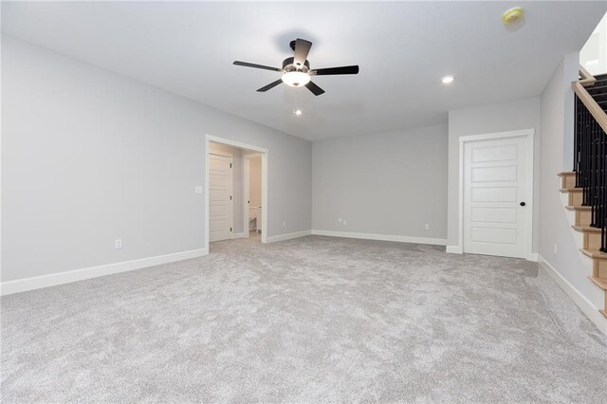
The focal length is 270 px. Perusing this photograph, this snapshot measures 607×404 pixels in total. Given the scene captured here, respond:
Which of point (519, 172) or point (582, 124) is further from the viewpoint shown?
point (519, 172)

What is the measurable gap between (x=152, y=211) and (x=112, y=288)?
4.35ft

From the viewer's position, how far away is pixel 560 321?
7.32 feet

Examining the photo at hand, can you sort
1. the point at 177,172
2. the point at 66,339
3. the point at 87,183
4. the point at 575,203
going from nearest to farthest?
1. the point at 66,339
2. the point at 575,203
3. the point at 87,183
4. the point at 177,172

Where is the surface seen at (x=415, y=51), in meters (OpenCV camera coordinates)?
(1.25, -1.67, 3.04)

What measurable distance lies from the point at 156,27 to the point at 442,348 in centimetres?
364

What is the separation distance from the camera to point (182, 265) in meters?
4.05

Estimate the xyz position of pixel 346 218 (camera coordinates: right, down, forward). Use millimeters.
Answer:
(1145, 440, 7242)

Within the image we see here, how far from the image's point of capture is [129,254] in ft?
12.4

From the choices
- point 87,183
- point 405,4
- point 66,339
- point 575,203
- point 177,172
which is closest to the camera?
point 66,339

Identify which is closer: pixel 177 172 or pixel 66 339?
pixel 66 339

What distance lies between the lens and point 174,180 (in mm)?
4309

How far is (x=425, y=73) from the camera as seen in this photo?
11.7ft

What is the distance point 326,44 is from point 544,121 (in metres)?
3.56

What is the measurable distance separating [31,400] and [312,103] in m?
4.55

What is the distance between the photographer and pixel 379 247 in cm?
564

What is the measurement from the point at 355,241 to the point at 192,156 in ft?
13.1

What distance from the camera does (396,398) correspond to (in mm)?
1360

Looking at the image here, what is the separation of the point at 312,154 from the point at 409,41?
5021 millimetres

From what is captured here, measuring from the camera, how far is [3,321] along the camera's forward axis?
217 centimetres

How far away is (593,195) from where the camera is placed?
8.18ft

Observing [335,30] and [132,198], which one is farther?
[132,198]

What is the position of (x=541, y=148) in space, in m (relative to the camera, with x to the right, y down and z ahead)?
(3.68, -0.83, 4.23)
